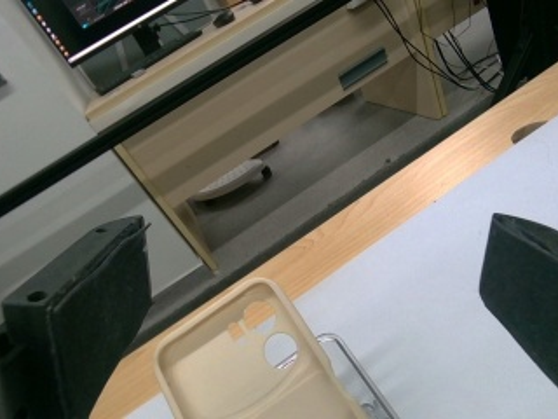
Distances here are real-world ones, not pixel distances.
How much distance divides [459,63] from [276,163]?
3.164ft

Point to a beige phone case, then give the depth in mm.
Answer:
(253, 370), 203 mm

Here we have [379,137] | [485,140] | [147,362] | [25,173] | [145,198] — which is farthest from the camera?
[379,137]

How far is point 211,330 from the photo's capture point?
0.700 ft

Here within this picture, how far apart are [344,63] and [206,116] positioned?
0.548 m

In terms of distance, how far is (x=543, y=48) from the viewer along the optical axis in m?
1.224

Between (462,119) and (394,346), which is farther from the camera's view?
(462,119)

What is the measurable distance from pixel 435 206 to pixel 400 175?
0.101 meters

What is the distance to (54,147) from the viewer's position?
3.702ft

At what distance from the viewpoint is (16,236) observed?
1.195 m

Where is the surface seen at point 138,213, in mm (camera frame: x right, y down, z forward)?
(-488, 15, 1307)

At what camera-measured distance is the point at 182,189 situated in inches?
54.40

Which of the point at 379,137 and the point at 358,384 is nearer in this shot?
the point at 358,384

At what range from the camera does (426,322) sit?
27.0cm

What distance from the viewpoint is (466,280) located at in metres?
0.281

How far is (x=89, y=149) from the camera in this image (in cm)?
89.4

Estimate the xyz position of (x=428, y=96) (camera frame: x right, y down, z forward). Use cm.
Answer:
(64.3, -48.7, 163.6)

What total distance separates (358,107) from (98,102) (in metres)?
1.363
